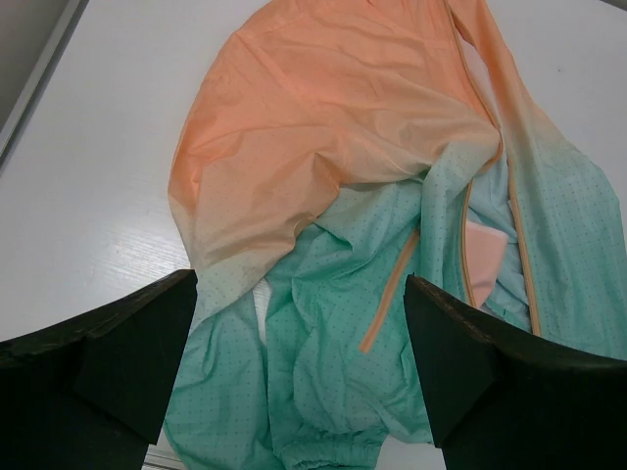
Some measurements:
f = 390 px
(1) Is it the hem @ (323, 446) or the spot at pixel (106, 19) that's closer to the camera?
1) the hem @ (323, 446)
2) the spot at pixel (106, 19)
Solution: 1)
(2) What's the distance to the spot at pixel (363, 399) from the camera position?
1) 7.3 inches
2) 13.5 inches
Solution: 2)
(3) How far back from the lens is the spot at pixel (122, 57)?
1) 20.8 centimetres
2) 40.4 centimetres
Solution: 2)
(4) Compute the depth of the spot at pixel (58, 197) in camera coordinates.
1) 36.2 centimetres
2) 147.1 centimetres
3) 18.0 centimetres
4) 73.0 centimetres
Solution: 1)
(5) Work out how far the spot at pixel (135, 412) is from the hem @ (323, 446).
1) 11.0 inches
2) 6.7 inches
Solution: 1)
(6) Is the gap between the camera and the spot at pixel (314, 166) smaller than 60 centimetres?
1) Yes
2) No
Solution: 1)
